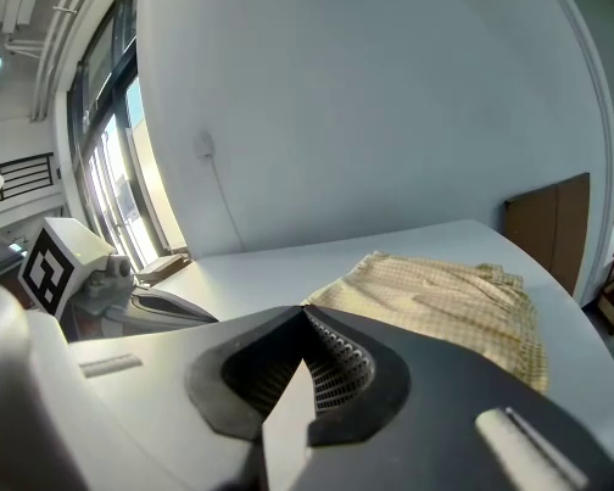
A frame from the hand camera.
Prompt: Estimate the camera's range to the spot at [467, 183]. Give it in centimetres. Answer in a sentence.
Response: The spot at [467, 183] has a depth from the camera of 48.3 centimetres.

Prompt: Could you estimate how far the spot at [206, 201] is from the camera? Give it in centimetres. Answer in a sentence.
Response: The distance from the camera to the spot at [206, 201] is 79.8 centimetres.

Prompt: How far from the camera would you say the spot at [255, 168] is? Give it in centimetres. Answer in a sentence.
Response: The spot at [255, 168] lies at roughly 66.0 centimetres from the camera.

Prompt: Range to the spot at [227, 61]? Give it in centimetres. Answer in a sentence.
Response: The spot at [227, 61] sits 48.8 centimetres from the camera.

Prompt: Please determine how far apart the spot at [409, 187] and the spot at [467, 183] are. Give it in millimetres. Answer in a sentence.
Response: The distance from the spot at [409, 187] to the spot at [467, 183] is 210 millimetres.

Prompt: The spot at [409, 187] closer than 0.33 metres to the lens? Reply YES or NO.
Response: NO

